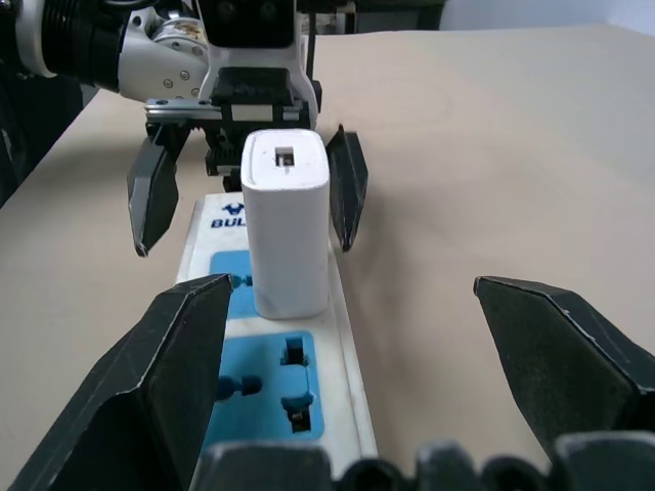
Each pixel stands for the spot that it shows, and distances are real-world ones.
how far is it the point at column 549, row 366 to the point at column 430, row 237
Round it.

0.14 m

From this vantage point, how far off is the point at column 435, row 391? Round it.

0.14 m

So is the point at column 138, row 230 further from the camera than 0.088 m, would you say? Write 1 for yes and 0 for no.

1

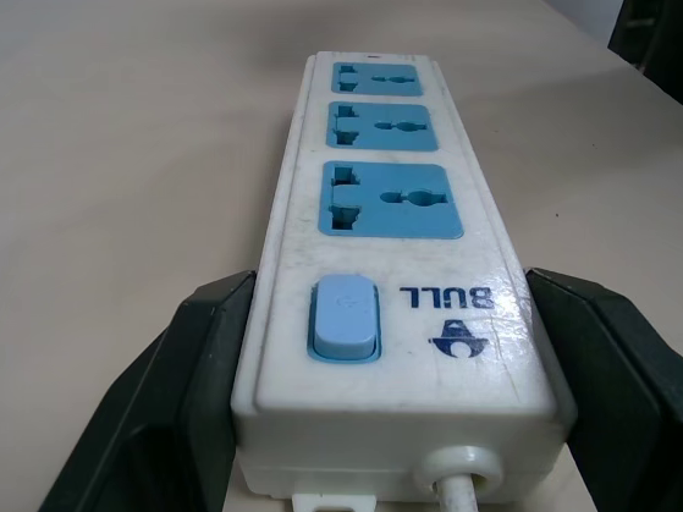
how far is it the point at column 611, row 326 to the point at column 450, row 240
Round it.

0.04 m

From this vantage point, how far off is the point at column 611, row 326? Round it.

0.07 m

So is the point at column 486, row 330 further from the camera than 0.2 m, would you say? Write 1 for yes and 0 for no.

0

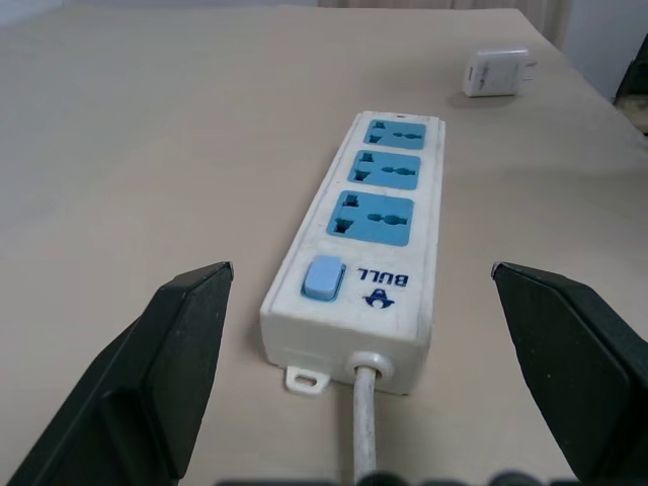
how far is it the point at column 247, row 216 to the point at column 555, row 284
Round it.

0.16 m

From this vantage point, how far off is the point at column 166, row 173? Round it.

0.25 m

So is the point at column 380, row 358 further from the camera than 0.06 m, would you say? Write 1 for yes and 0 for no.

1

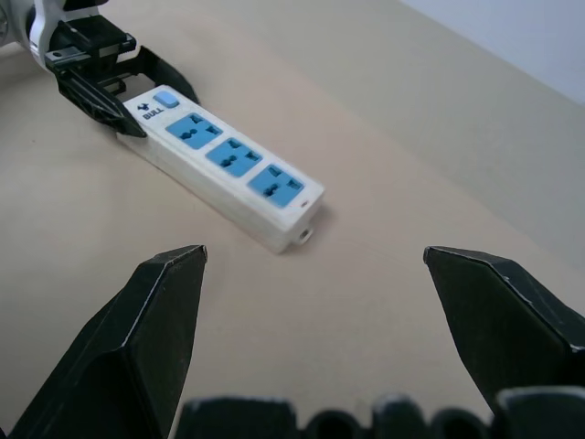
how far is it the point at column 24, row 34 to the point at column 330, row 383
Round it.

0.35 m

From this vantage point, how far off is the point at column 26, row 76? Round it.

0.32 m

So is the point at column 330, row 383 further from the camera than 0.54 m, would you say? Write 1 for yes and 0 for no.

0

